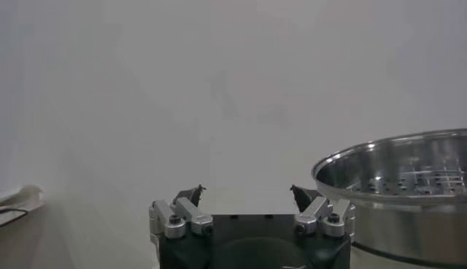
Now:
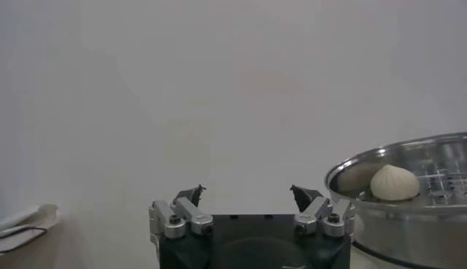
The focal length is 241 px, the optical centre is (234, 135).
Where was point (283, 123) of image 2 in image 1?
[275, 114]
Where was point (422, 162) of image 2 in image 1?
[410, 159]
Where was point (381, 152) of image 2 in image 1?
[371, 147]
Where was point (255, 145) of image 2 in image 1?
[245, 135]
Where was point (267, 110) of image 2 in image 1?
[259, 101]
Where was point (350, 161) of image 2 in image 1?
[339, 155]
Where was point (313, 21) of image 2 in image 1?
[310, 13]
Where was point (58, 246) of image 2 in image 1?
[41, 230]
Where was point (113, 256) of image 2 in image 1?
[97, 242]
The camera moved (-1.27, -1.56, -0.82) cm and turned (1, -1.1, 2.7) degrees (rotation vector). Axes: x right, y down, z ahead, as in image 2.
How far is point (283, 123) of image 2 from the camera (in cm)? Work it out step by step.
Same point in image 1: (275, 114)
Lens distortion: small
With the camera's turn undone = (275, 114) rotated by (-1, 1.1, -2.7) degrees = (279, 116)
Disparity in y = 116 − 123 = -7 px, too small to triangulate
Depth ≈ 64.1 cm
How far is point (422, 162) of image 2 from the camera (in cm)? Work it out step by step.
Same point in image 1: (410, 159)
Lens distortion: small
With the camera's turn undone = (410, 159) rotated by (-1, 1.1, -2.7) degrees = (419, 155)
Disparity in y = 155 − 162 = -7 px, too small to triangulate
Depth ≈ 44.3 cm
